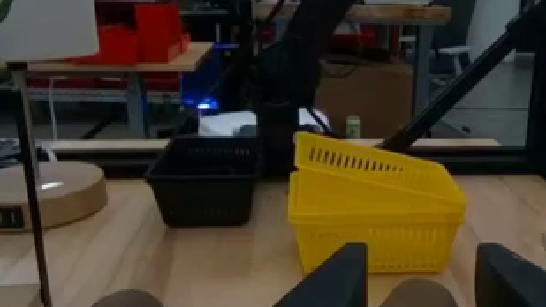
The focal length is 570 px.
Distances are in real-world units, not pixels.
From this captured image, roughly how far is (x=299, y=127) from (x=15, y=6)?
13.17 inches

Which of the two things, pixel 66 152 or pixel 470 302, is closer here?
pixel 470 302

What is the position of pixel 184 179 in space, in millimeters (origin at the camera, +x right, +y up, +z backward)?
(-86, -27, -610)

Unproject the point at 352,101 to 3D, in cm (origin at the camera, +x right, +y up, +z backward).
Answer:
(39.2, 25.1, -275.9)

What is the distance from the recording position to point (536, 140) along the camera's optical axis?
2.503 ft

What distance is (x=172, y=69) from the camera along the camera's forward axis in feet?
8.110

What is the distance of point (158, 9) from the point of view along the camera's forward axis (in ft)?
8.370

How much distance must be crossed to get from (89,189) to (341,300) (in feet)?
2.098

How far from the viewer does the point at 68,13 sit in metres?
0.611

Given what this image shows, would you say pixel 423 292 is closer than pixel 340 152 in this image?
Yes

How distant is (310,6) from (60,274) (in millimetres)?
369

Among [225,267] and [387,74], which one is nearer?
[225,267]

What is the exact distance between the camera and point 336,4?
63.0cm

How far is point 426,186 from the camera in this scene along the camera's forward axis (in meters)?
0.556

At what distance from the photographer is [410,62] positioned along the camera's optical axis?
2967 millimetres

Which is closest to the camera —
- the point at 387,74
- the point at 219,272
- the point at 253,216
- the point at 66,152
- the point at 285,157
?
the point at 219,272

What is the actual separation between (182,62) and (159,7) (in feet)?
0.800

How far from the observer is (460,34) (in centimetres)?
363.3

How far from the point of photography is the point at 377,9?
2.378 meters

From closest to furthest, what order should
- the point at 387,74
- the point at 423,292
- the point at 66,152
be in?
the point at 423,292, the point at 66,152, the point at 387,74

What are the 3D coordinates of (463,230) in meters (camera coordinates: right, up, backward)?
(0.209, -0.084, -0.600)

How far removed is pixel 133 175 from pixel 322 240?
388 millimetres

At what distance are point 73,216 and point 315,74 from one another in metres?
0.319
